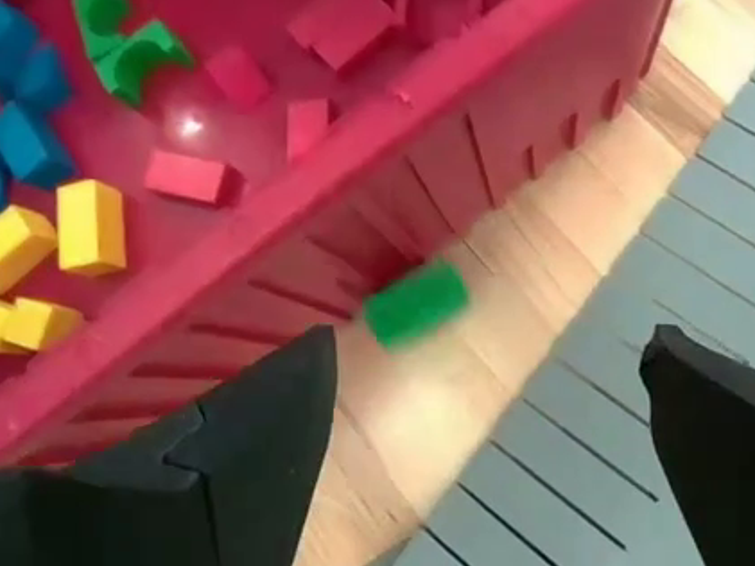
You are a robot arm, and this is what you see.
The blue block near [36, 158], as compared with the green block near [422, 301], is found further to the left in the image.
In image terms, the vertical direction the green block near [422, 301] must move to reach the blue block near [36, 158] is up.
